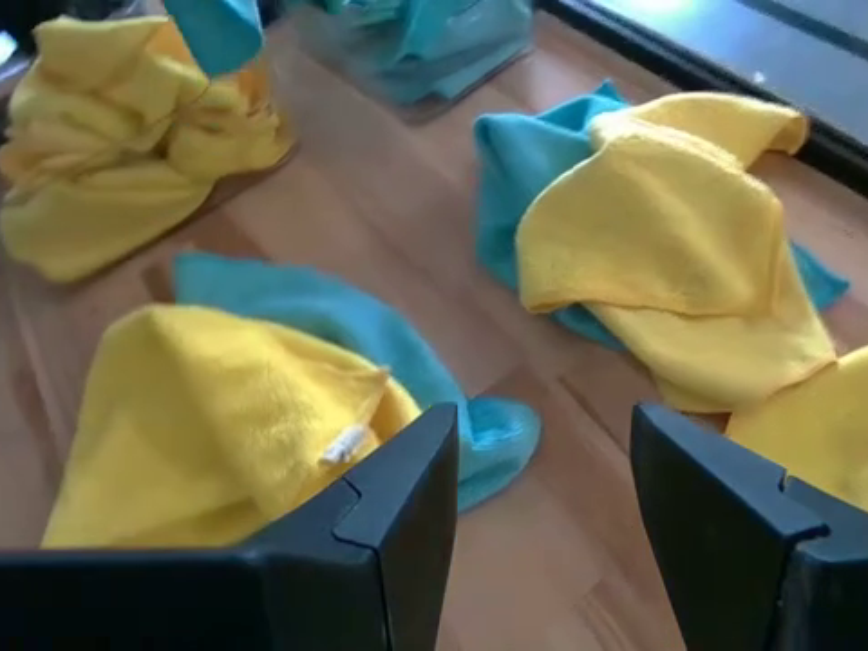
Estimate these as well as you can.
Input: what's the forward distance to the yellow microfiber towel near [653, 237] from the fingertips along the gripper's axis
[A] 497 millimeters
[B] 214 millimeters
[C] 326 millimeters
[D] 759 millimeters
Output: B
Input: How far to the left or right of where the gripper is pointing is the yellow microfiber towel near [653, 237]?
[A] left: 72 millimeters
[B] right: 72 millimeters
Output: B
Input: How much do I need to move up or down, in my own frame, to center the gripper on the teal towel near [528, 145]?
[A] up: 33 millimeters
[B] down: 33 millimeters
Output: A
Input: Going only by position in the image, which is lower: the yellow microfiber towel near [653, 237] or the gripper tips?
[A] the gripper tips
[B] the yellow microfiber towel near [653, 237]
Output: A
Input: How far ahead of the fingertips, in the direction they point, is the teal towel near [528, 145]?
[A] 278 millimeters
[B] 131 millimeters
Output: A
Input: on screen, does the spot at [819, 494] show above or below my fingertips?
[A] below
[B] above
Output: A
